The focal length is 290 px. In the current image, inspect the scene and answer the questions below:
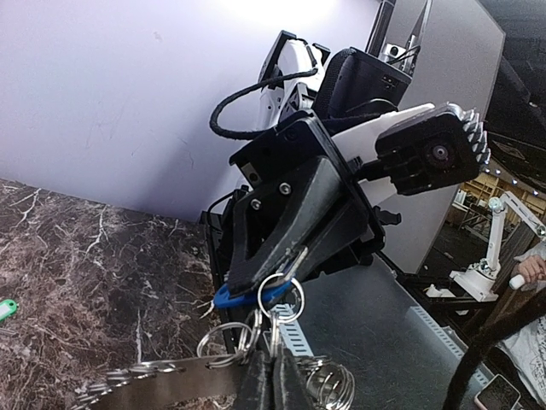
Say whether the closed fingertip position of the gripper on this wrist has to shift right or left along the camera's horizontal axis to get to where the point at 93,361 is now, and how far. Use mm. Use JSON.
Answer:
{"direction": "left", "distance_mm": 193}

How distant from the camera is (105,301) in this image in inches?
13.53

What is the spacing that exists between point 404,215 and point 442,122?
1.22 m

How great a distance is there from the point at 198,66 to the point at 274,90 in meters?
0.24

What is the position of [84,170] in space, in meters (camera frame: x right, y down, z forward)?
(-0.449, -0.089, 0.624)

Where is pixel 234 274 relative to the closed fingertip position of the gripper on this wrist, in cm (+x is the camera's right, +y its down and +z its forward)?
(-1.6, -2.6, 2.6)

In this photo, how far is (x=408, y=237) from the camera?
1256 mm

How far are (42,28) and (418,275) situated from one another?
1175 mm

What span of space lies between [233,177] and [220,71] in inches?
10.35

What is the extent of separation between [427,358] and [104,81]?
2.906 ft

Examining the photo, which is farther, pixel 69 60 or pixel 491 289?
pixel 491 289

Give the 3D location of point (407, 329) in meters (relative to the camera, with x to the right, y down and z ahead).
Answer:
(0.286, 0.249, 0.512)

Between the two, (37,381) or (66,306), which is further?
(66,306)

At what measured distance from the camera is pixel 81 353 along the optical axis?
25.4cm

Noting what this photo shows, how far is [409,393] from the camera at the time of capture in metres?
0.34

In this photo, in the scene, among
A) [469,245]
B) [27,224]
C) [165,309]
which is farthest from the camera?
[469,245]

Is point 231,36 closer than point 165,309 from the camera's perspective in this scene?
No

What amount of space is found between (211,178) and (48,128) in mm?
441

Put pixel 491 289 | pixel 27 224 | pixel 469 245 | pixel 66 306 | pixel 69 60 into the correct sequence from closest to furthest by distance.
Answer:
1. pixel 66 306
2. pixel 27 224
3. pixel 69 60
4. pixel 491 289
5. pixel 469 245

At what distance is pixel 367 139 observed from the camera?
0.524ft

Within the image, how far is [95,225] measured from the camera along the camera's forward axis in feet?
1.64

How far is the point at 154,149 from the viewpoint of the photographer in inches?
25.77

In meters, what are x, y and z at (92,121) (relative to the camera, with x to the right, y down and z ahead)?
(-0.409, -0.199, 0.588)

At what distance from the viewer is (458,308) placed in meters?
0.67

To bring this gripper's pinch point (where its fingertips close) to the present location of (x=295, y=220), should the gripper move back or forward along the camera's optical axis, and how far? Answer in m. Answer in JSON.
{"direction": "forward", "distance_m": 0.034}

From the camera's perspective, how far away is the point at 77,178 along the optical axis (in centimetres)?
62.6

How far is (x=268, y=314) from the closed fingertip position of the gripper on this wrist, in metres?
0.02
